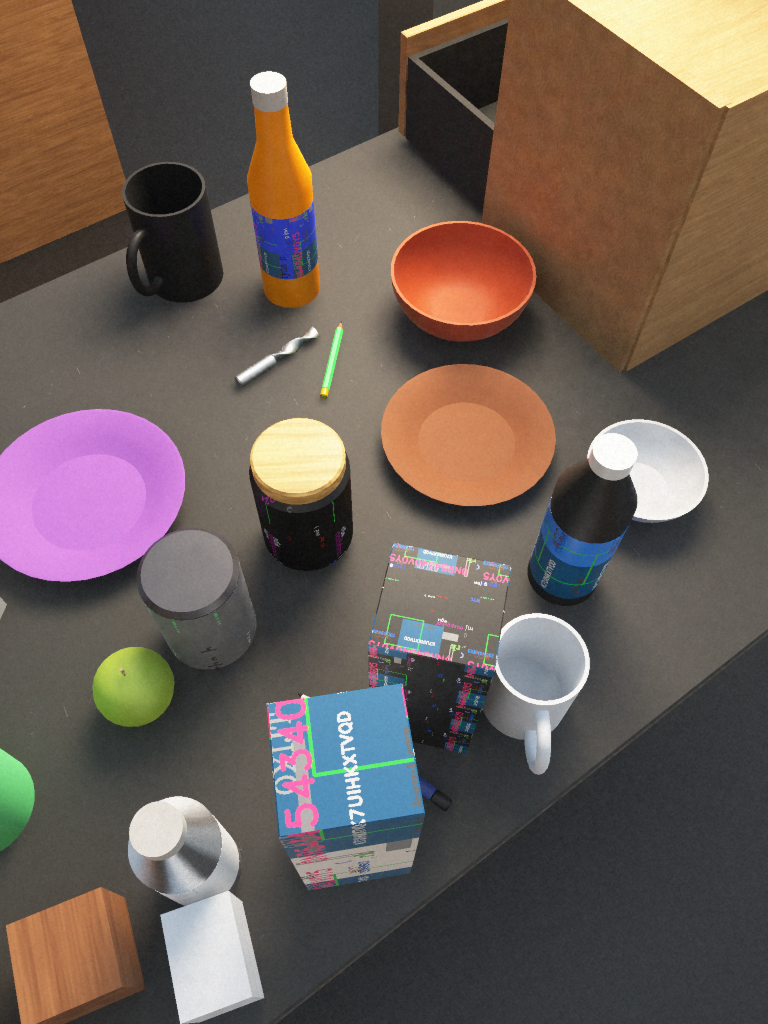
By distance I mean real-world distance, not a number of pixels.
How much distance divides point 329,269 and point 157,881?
641mm

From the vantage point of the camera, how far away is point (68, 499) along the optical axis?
29.90 inches

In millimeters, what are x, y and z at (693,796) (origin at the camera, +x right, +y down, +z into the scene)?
(539, 496, 1469)

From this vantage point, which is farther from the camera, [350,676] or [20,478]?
[20,478]

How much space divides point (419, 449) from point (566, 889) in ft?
3.11

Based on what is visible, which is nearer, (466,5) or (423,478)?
(423,478)

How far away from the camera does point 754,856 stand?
1420 millimetres

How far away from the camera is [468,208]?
966 millimetres

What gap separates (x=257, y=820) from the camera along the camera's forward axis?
625 millimetres

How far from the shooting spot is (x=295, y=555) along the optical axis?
2.296 ft

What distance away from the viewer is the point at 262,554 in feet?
2.42

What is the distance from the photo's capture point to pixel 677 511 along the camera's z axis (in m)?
0.74

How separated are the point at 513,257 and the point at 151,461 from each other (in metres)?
0.42

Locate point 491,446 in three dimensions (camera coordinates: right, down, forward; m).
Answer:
(0.101, -0.062, 0.793)

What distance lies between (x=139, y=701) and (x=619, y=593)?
401 millimetres

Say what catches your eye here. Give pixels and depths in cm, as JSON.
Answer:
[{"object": "mug", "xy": [535, 673], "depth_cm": 68.0}, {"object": "cube", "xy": [74, 958], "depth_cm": 52.5}]

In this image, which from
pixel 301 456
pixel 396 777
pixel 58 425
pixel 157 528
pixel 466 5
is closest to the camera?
pixel 396 777

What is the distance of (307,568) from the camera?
2.359ft
